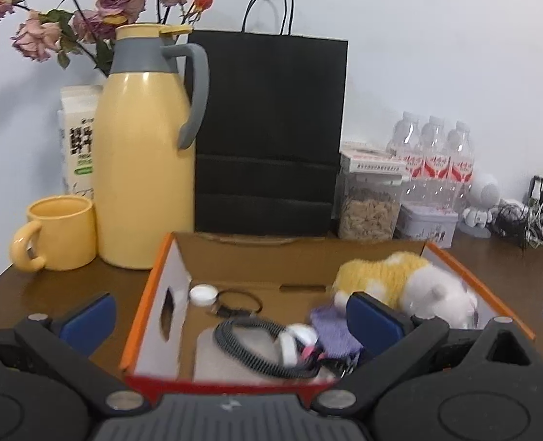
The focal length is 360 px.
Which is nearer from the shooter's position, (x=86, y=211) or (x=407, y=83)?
(x=86, y=211)

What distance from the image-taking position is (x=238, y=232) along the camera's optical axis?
59.6 cm

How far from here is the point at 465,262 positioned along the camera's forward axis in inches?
22.24

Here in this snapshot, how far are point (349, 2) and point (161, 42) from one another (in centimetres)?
39.5

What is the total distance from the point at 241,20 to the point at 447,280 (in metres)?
0.547

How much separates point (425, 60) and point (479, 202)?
1.017 feet

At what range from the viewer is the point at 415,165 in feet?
2.126

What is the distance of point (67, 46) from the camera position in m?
0.427

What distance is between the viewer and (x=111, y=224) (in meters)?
0.428

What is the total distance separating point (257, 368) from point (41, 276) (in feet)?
1.079

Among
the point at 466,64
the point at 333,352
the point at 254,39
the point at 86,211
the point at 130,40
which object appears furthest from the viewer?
the point at 466,64

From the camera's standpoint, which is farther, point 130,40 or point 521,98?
point 521,98

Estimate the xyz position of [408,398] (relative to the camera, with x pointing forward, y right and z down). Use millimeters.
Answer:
(60, 27, 34)

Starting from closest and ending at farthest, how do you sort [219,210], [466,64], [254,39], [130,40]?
1. [130,40]
2. [254,39]
3. [219,210]
4. [466,64]

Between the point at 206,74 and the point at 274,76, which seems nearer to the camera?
the point at 206,74

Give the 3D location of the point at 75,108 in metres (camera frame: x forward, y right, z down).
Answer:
(0.452, -0.283, -0.163)

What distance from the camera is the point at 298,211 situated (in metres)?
0.589

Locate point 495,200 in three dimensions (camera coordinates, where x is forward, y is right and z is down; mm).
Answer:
(667, 481, -37)

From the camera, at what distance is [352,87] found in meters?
0.641

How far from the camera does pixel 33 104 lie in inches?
23.52

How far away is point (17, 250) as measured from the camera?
34.8 centimetres

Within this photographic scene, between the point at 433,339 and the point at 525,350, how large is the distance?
28 millimetres

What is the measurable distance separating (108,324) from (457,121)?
757 millimetres
